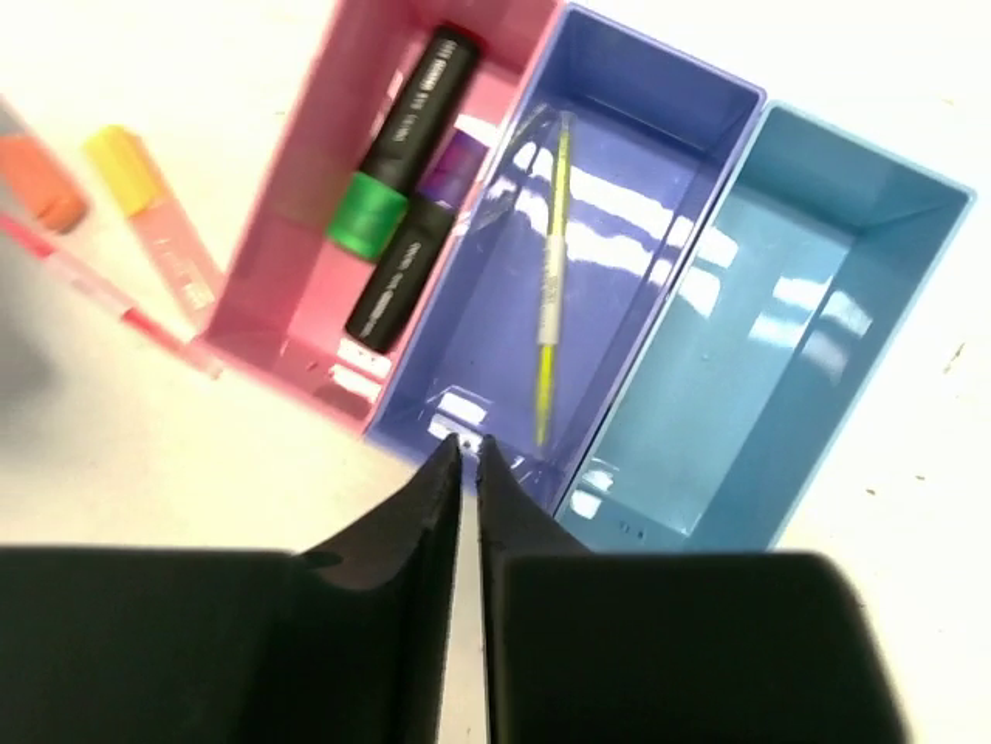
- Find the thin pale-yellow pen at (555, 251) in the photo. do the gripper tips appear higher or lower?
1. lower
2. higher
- 1
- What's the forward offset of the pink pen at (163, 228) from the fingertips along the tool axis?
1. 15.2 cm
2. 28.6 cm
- 1
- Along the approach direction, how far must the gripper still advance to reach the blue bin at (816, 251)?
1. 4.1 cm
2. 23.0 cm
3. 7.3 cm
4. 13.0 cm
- 4
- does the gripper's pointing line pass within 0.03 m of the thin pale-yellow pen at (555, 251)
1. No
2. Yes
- 1
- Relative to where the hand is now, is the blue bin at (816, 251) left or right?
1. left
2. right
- 2
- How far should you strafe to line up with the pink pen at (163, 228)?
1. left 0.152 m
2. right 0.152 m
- 1
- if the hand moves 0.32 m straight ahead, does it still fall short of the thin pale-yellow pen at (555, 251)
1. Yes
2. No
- 2
